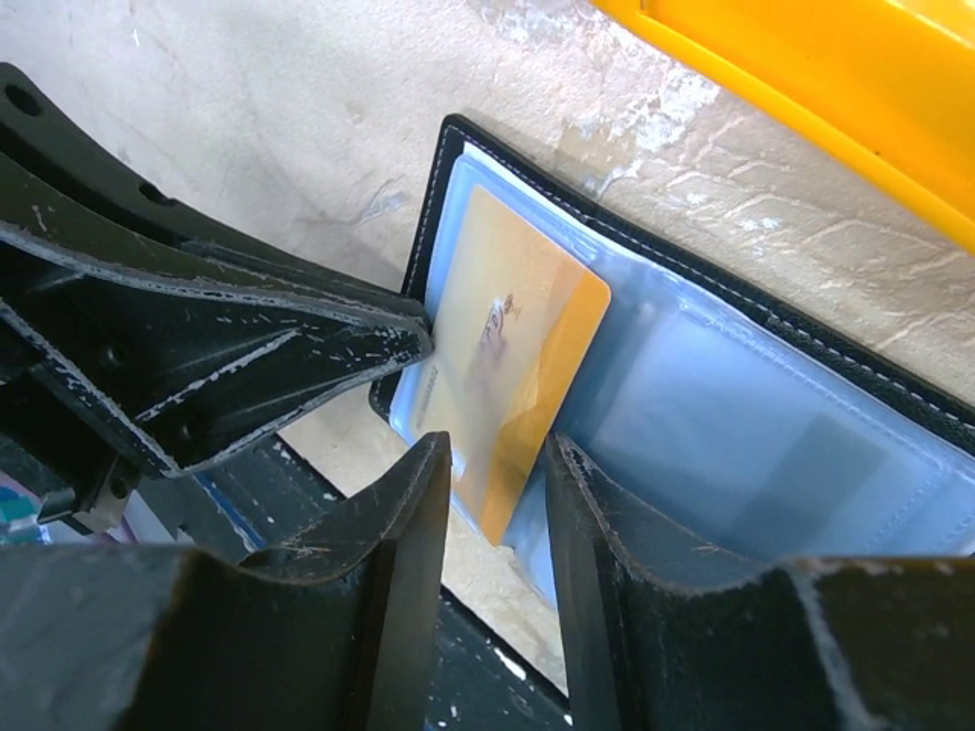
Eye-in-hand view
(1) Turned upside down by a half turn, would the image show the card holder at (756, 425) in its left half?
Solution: yes
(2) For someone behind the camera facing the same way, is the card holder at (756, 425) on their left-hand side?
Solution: no
